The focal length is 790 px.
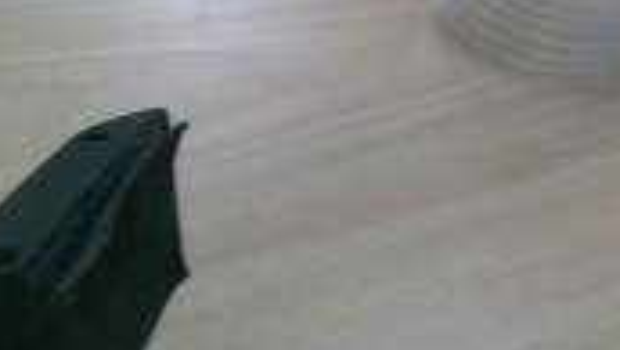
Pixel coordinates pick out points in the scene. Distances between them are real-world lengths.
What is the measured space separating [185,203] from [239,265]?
21 millimetres

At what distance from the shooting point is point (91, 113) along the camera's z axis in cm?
20.1

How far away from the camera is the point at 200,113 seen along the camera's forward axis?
20.6 centimetres

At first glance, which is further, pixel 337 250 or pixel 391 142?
pixel 391 142

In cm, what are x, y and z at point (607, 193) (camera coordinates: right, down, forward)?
(8.1, 0.5, 20.8)

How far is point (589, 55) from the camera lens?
0.764 feet

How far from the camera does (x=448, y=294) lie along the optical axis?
7.00 inches

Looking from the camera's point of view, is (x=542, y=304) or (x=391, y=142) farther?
(x=391, y=142)

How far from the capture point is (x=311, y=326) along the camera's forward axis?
16.7cm

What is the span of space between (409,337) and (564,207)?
6.2 centimetres

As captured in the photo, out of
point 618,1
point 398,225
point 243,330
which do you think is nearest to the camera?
point 243,330

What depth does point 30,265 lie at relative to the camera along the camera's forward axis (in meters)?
0.067

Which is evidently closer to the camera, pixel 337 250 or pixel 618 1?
pixel 337 250

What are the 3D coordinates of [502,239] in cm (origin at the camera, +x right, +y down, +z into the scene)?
(4.8, 1.6, 19.1)

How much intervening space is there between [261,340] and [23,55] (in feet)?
0.341

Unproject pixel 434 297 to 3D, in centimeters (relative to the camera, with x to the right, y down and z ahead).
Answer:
(2.8, 2.7, 17.7)

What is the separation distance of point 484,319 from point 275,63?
3.74 inches

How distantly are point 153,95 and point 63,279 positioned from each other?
0.142m

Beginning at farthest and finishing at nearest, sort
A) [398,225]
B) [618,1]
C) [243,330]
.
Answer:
1. [618,1]
2. [398,225]
3. [243,330]

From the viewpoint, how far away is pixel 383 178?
0.655ft

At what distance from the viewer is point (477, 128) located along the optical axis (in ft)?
0.716

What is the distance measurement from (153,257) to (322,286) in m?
0.088

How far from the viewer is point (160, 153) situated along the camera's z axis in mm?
90
